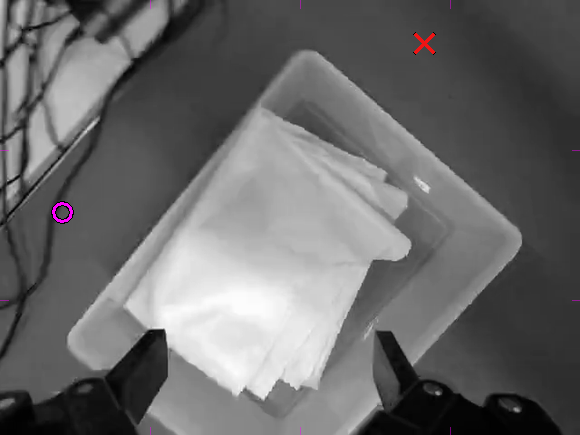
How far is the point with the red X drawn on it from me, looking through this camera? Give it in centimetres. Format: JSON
{"estimate_cm": 36.9}
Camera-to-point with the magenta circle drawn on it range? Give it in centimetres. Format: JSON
{"estimate_cm": 38.6}
